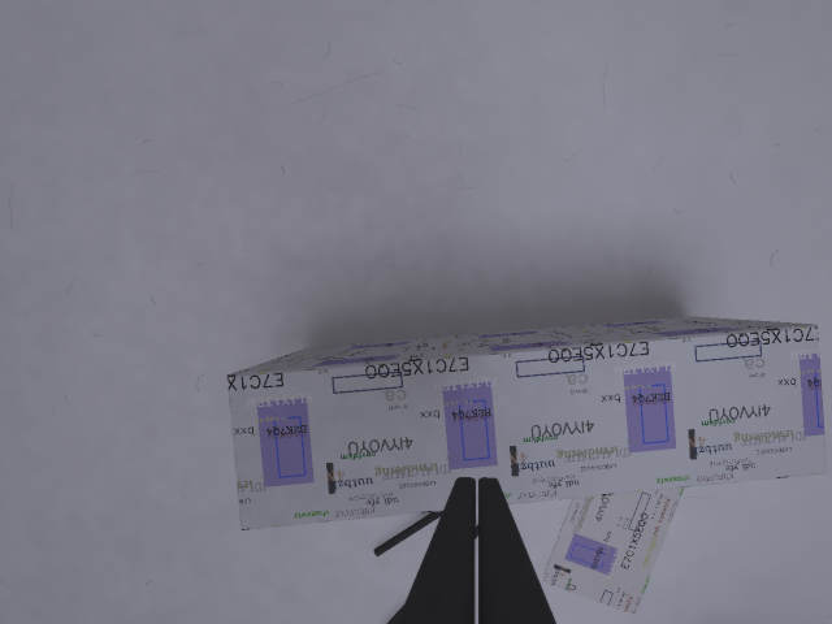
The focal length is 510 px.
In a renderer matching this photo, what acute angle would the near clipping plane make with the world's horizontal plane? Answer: ~4°
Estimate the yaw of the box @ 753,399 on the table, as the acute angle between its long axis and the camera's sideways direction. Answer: ~5°
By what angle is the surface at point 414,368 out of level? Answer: ~1°
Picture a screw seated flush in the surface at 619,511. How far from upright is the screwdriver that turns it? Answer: ~0°
